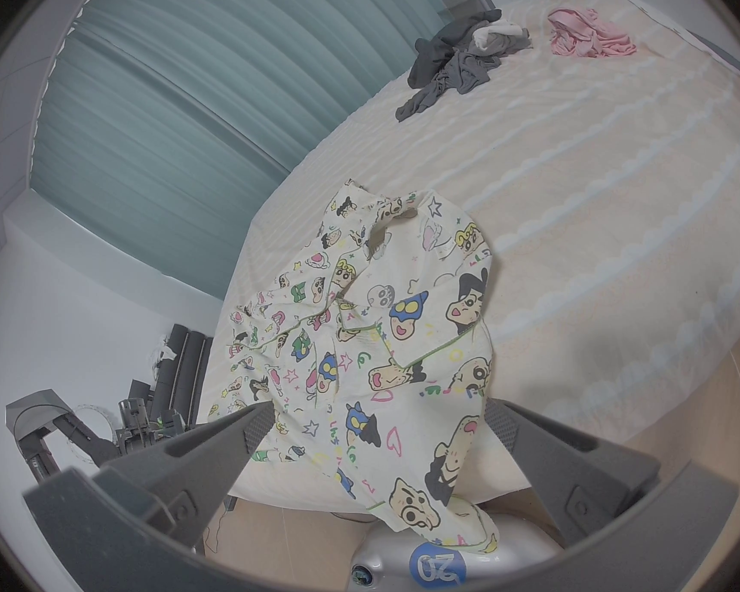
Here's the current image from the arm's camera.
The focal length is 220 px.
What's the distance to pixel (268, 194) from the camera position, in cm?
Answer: The depth is 151.6 cm.
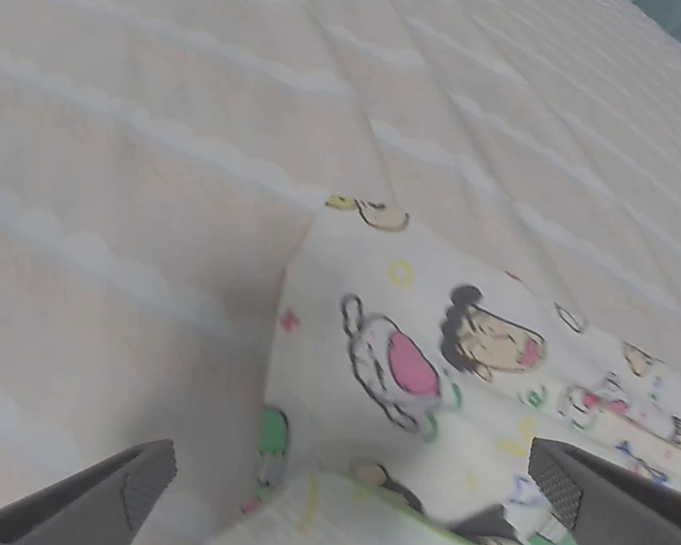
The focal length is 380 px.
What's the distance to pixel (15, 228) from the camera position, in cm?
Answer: The depth is 14.5 cm.
